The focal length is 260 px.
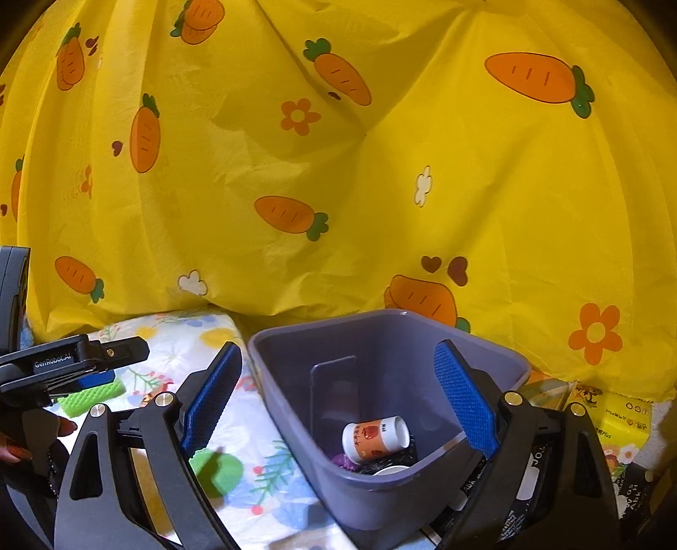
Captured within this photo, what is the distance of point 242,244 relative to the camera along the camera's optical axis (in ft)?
1.785

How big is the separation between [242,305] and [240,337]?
111 mm

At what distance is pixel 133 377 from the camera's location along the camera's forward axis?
11.95 inches

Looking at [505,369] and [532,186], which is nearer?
[505,369]

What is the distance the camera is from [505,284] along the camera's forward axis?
0.326 metres

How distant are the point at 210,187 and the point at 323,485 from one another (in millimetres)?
556

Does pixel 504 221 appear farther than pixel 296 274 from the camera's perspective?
No

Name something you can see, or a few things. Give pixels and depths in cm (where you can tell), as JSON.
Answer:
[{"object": "grey bin", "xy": [295, 380], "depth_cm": 32.1}, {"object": "yellow tissue pack", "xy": [622, 423]}, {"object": "small paper cup", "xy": [375, 438]}]

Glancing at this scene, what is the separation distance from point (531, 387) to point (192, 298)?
0.616 metres

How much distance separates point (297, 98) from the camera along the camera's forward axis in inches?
17.30

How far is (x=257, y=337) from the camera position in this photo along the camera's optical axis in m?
0.279

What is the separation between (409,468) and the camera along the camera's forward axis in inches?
4.24

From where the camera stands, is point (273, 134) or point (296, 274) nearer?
point (273, 134)

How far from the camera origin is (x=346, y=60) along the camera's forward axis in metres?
0.348

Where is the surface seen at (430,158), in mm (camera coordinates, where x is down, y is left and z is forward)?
(-198, -158, 386)

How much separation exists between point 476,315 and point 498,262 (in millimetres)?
100

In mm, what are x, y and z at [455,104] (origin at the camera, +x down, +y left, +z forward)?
(-268, -185, 309)

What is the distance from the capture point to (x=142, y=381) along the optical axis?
297 millimetres
